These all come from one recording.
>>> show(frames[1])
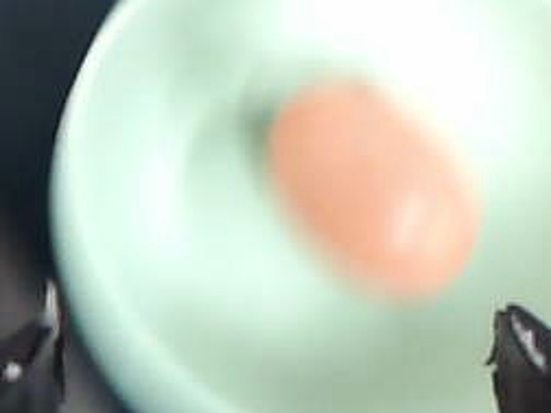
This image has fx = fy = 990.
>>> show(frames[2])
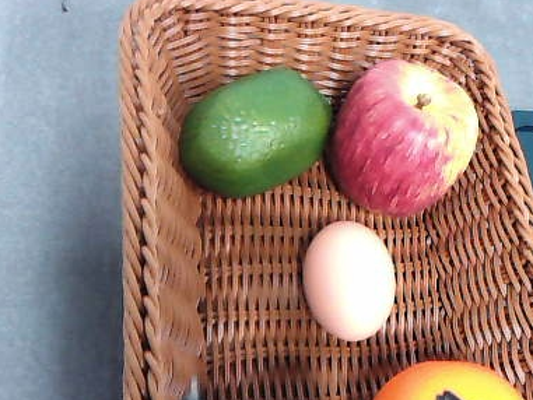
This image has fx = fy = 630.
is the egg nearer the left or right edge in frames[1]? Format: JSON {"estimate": "right"}
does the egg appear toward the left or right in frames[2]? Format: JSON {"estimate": "right"}
